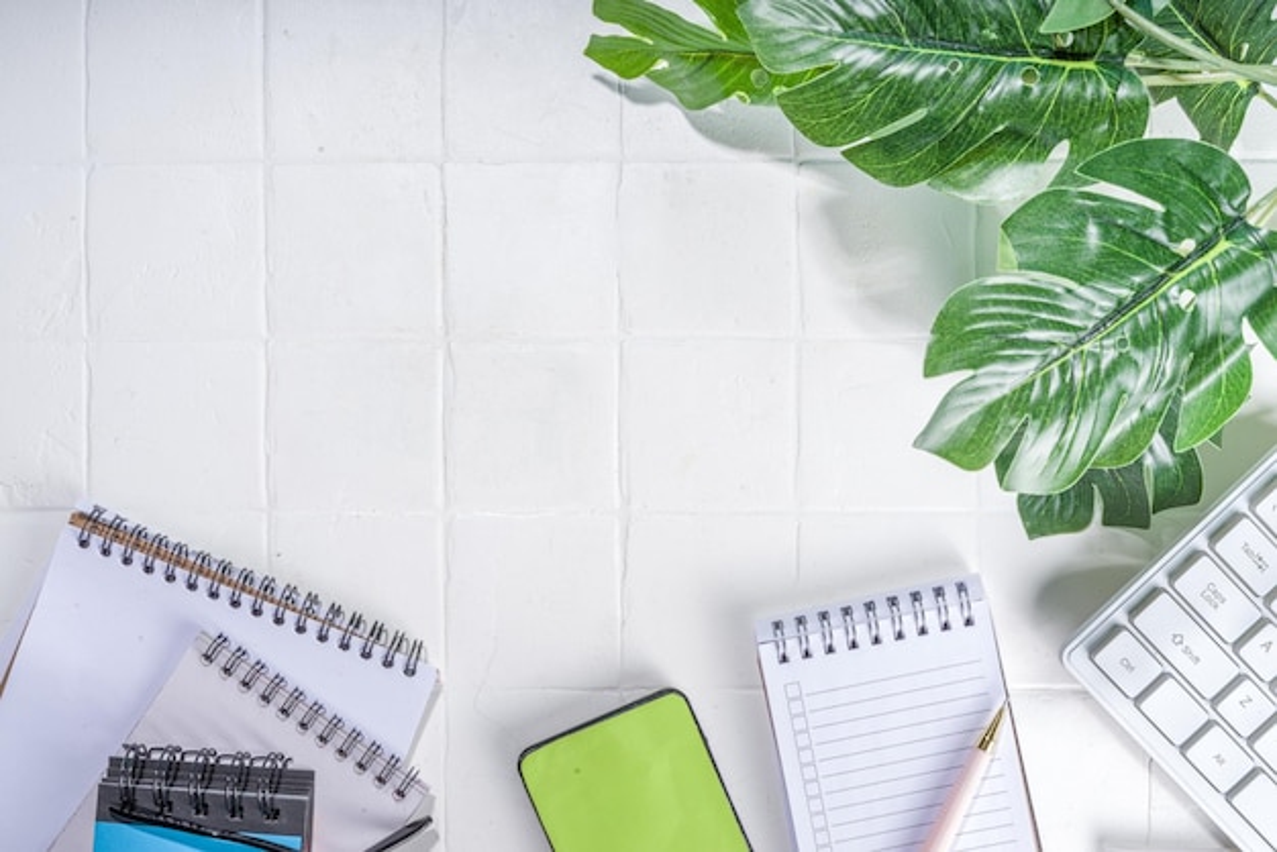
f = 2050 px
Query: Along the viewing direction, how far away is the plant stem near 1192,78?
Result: The depth is 71.6 centimetres.
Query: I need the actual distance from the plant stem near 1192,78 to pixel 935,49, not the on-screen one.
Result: Straight line: 10.3 centimetres.
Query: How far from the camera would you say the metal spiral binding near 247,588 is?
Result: Maybe 81.1 centimetres.
